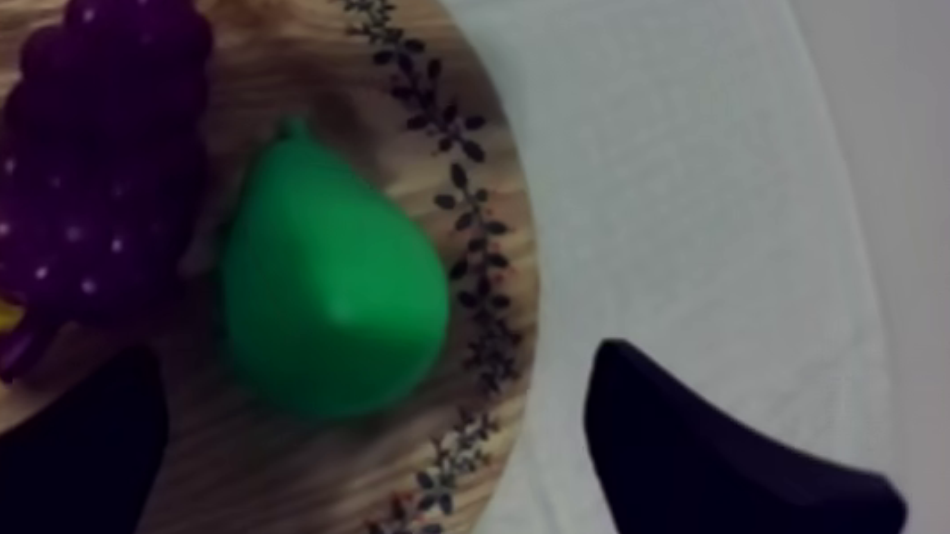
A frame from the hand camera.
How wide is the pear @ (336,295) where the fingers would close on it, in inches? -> 2.5
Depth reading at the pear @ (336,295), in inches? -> 6.4
